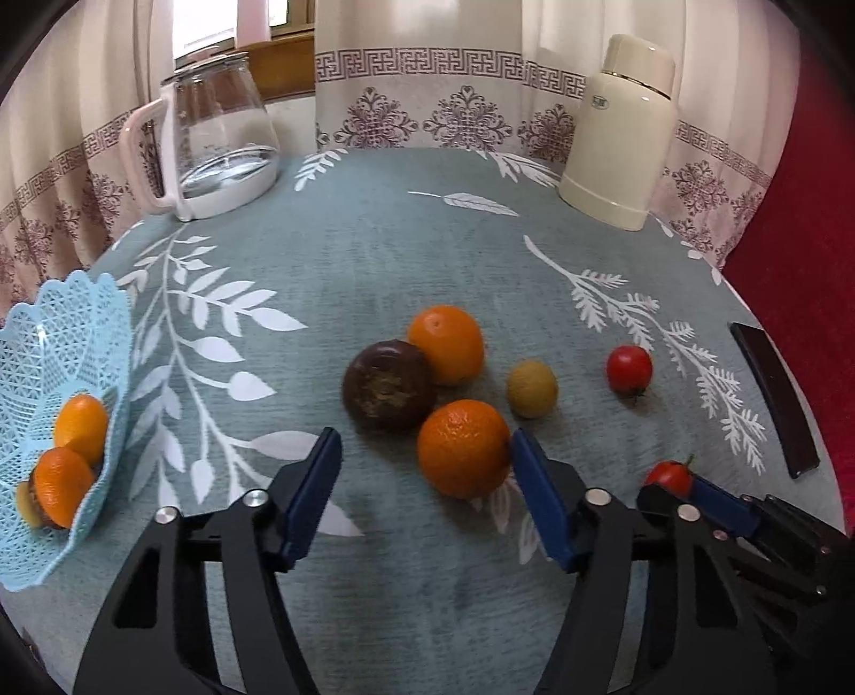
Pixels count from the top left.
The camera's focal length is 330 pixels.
<question>To grasp the dark brown fruit located at column 387, row 387, what opening width is needed, in centimeters? Round it. Tell me briefly.</question>
<answer>roughly 4 centimetres</answer>
<question>Tell me the distance between the yellow fruit located at column 533, row 387 and the dark brown fruit located at column 387, row 387. Answer in centimeters. Round it. Tell me briefly.</question>
<answer>Just about 7 centimetres.</answer>
<question>distance from camera to the yellow fruit located at column 533, row 387, in centimeters? Round it. Tell me briefly.</question>
<answer>About 15 centimetres from the camera.</answer>
<question>Estimate the camera's range to the dark brown fruit located at column 387, row 387. Answer in centimeters. Round it. Tell me briefly.</question>
<answer>Around 14 centimetres.</answer>
